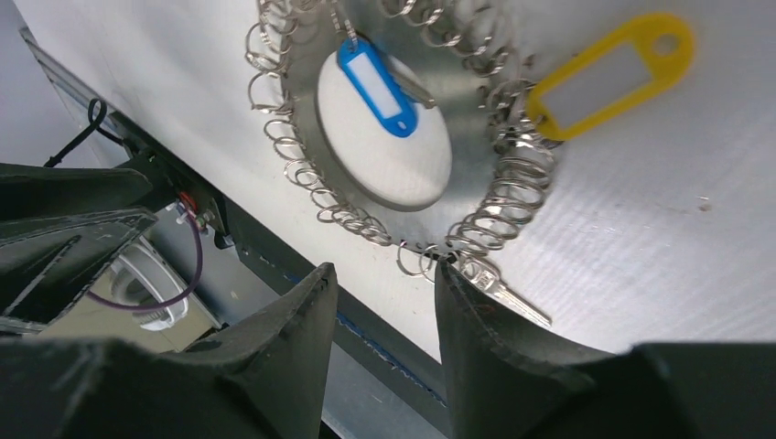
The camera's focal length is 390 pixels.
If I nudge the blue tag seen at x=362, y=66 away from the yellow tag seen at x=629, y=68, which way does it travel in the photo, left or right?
left

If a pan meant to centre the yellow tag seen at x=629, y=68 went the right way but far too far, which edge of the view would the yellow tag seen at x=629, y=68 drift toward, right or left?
left

